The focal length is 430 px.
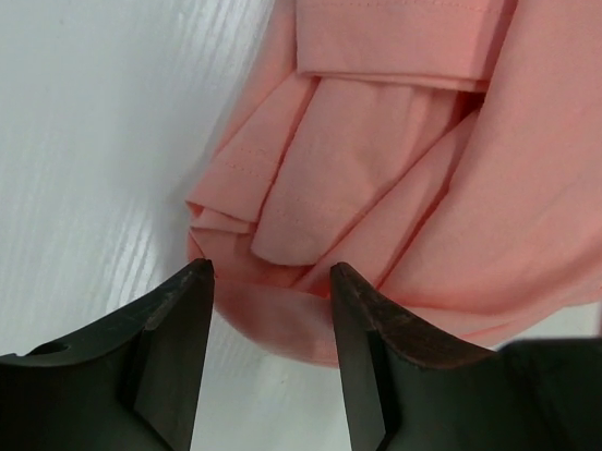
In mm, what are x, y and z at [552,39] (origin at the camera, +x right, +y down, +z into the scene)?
(75, -55, 127)

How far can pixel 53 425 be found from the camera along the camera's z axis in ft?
0.176

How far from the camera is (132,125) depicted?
0.494 feet

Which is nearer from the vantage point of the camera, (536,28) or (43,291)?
(536,28)

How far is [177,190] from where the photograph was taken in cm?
16.0

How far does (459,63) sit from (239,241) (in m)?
0.094

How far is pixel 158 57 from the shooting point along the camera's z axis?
146mm

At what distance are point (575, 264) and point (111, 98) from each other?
0.172 metres

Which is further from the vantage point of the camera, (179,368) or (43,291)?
(43,291)

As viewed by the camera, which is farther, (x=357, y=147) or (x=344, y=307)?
(x=357, y=147)

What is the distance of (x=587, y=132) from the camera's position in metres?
0.133

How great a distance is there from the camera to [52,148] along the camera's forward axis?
0.483 feet

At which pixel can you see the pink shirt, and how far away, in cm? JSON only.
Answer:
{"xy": [406, 169], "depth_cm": 15.0}

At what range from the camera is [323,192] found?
14.7 centimetres

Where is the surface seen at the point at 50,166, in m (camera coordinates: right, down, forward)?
(-0.090, -0.021, 0.149)

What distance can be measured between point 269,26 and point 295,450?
18.5cm

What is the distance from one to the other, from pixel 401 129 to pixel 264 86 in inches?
1.93

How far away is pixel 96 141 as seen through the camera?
5.89 inches
